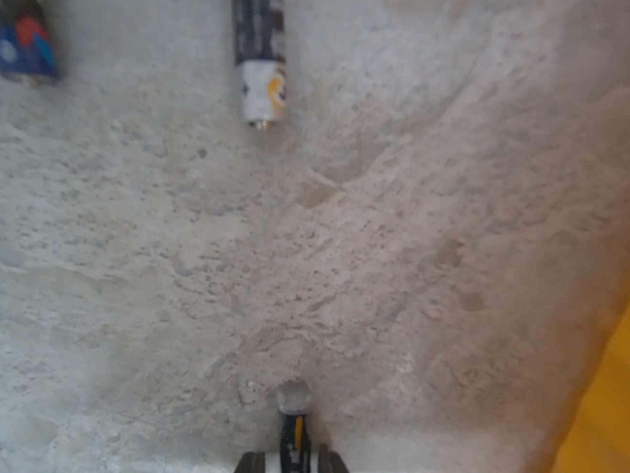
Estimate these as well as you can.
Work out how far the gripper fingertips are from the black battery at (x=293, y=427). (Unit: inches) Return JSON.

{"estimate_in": 0.7}

